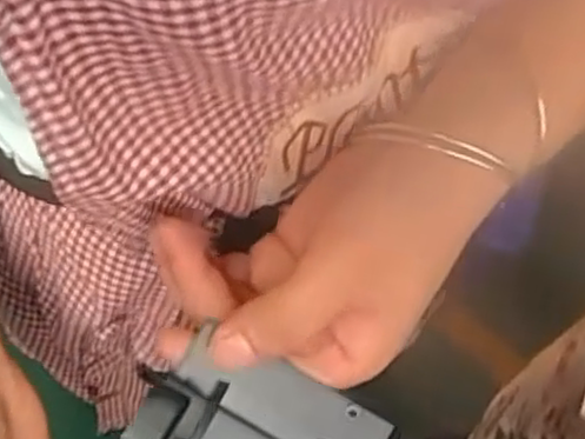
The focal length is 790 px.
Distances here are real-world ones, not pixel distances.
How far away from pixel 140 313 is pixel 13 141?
115 mm

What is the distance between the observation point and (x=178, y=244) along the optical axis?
267 mm

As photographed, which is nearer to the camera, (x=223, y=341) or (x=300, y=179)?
(x=223, y=341)

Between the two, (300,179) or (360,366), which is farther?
(300,179)

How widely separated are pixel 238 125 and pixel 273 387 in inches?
3.55

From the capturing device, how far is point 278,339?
0.844 ft

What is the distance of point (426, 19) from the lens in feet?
1.00

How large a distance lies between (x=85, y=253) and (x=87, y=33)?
0.19 metres

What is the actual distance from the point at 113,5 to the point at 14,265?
0.817ft

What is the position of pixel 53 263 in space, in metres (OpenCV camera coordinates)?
(-0.121, 0.021, 0.387)

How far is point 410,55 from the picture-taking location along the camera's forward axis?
0.33m

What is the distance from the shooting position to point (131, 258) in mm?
370

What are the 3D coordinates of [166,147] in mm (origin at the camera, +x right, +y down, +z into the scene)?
(-40, -23, 251)

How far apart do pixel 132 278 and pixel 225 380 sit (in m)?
0.12

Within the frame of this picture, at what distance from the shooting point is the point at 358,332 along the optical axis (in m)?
0.27

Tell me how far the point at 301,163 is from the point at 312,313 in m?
0.08

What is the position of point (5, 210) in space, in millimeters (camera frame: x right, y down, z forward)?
(-146, -6, 387)

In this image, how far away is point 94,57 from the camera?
0.689 ft

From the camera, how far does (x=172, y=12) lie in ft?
0.64

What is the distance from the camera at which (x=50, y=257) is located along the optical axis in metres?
0.39
